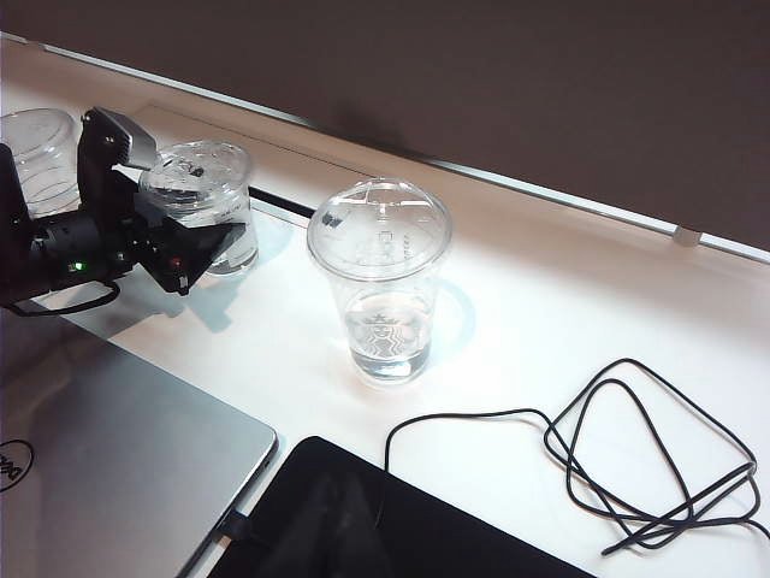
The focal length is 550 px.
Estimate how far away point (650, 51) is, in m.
0.420
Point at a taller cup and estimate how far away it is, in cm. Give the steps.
Pixel: (380, 235)
Endpoints: (336, 300), (442, 257)
Size in pixels = sqrt((442 - 336)^2 + (300 - 257)^2) = 114 px
True size ≈ 7.8 cm
Distance from the camera = focal length * true size / size in pixels = 550 * 7.8 / 114 = 37.6 cm
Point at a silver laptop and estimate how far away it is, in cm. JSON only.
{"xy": [142, 463], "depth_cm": 39.0}
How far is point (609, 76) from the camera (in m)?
0.450
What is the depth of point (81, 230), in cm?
41.2
